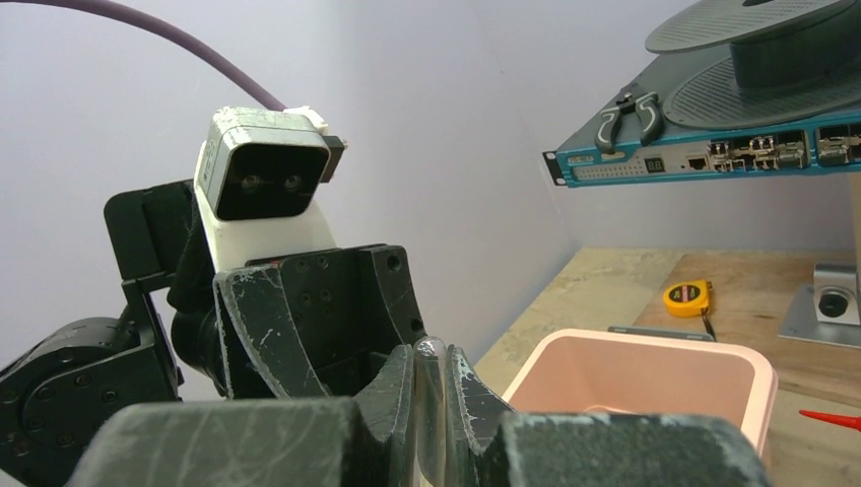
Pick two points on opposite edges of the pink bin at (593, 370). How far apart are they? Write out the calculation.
Real span ≈ 21.2 cm
Edges: (530, 357), (771, 408)
Span in pixels = √((771 - 530)² + (408 - 357)²) = 246 px
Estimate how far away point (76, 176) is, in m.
0.454
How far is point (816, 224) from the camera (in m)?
0.585
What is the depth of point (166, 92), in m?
0.498
